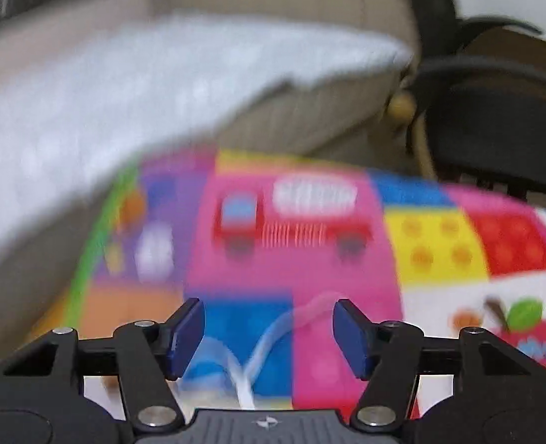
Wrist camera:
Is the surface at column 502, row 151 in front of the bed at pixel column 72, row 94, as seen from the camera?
yep
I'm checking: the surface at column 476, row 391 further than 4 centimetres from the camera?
yep
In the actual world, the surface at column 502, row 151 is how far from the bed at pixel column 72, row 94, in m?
It comes to 1.133 metres.
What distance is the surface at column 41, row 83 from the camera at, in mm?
Looks like 1155 millimetres.
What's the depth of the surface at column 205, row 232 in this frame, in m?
I'd say 0.367 metres.
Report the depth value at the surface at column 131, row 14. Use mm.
The surface at column 131, row 14 sits about 2323 millimetres away.
